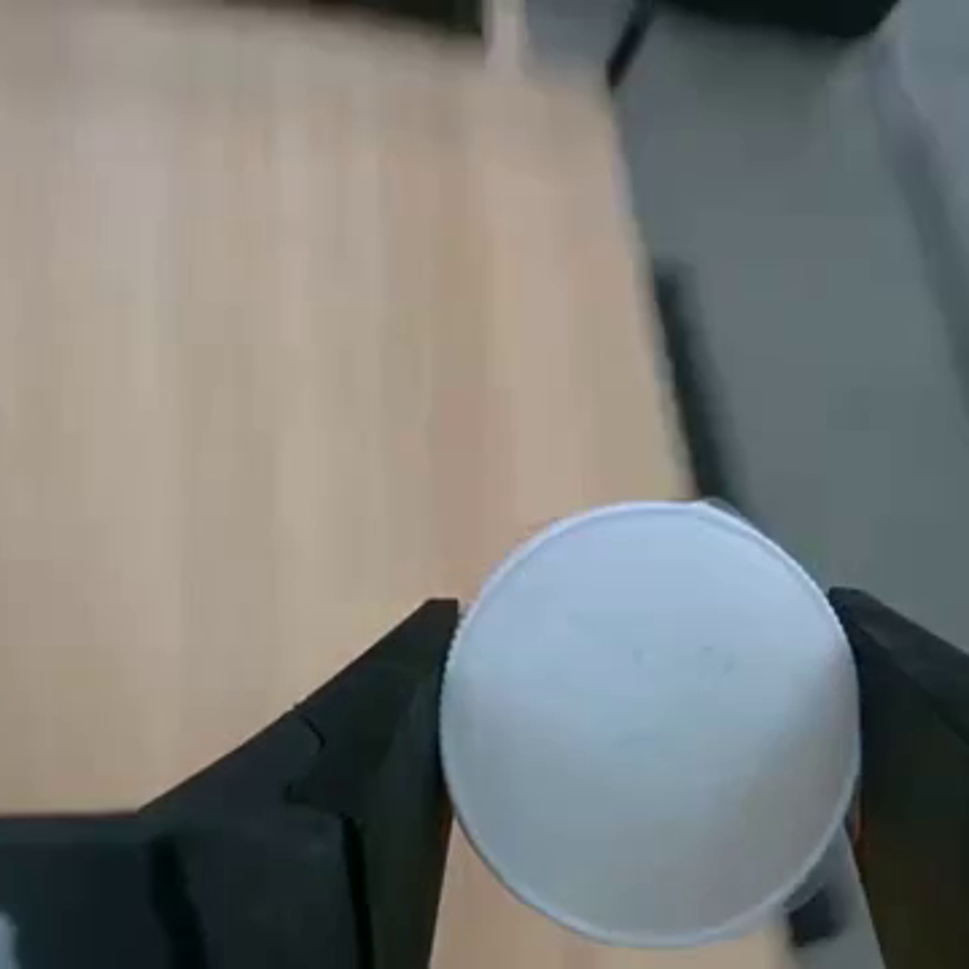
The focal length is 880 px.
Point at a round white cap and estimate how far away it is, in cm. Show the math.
Location: (650, 720)
Endpoints: (440, 724), (859, 724)
Size in pixels = 859 - 440 = 419 px
Physical size ≈ 4.2 cm
Depth = focal length · physical size / size in pixels = 880 · 4.2 / 419 = 8.8 cm
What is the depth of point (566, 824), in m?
0.087
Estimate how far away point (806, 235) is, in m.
1.630
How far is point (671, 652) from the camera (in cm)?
9.0
